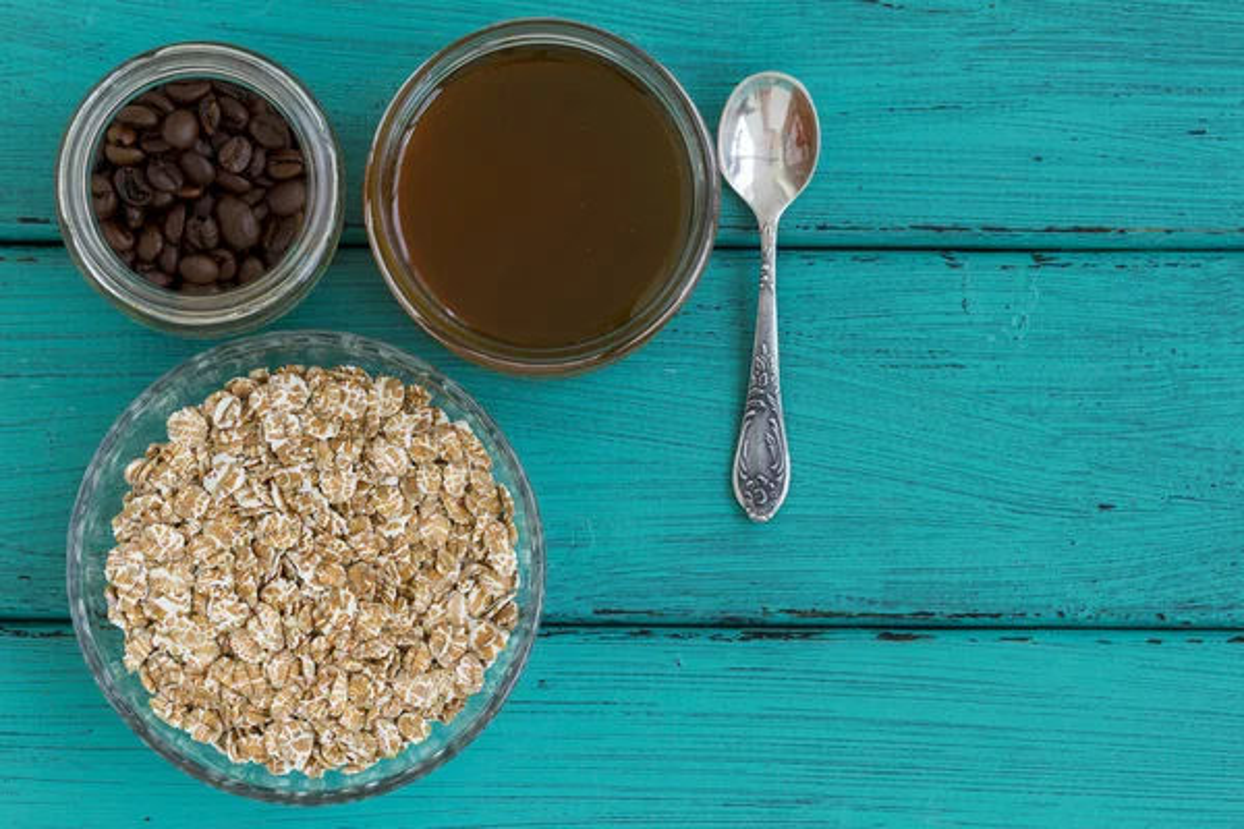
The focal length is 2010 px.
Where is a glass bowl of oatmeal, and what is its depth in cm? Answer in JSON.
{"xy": [208, 668], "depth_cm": 59.7}
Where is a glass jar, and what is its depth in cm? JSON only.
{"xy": [426, 297], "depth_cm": 59.6}
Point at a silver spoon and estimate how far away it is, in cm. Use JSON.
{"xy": [768, 189], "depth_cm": 63.2}
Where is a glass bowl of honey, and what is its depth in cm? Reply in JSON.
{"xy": [542, 197], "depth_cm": 59.1}
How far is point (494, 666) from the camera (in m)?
0.618
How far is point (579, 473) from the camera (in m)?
0.638
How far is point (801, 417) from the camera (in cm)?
64.1
